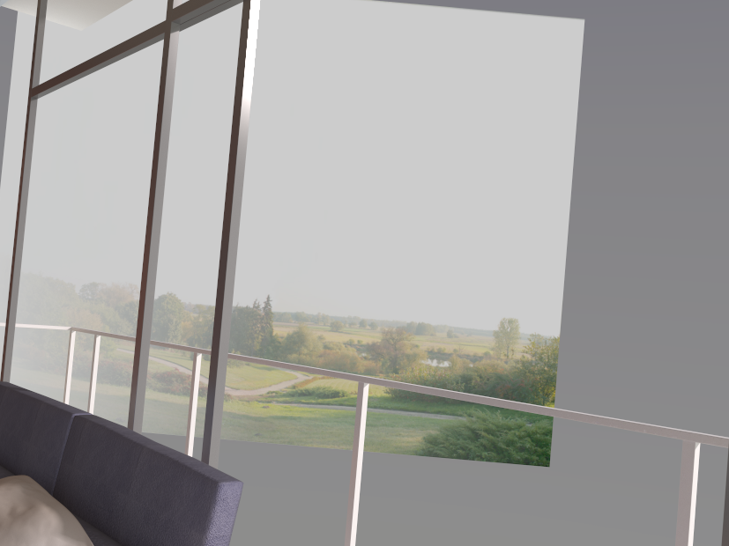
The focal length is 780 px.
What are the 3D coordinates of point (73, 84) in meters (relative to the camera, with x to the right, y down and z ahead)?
(-8.20, -5.33, 21.97)

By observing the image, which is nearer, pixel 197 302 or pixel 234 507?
pixel 234 507

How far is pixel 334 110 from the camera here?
874 inches

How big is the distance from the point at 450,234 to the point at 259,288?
18.2ft

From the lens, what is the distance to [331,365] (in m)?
21.8

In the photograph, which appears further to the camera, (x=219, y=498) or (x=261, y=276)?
(x=261, y=276)

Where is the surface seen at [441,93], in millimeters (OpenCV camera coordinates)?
(2163, -5064, 22315)

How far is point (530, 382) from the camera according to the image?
863 inches

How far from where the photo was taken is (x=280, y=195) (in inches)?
866

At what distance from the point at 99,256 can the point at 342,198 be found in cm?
701

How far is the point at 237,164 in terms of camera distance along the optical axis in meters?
2.59

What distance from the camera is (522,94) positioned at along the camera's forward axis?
22401mm

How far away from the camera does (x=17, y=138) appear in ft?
71.6

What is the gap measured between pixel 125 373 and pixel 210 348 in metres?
2.46

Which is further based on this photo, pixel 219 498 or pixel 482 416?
pixel 482 416

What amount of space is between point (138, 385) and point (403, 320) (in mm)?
19143

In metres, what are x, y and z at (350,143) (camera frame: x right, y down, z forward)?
(-0.40, -3.64, 22.15)

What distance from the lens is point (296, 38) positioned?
73.0 feet

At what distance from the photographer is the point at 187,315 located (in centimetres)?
2171

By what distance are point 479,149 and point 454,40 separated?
319cm

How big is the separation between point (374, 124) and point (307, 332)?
20.2 ft
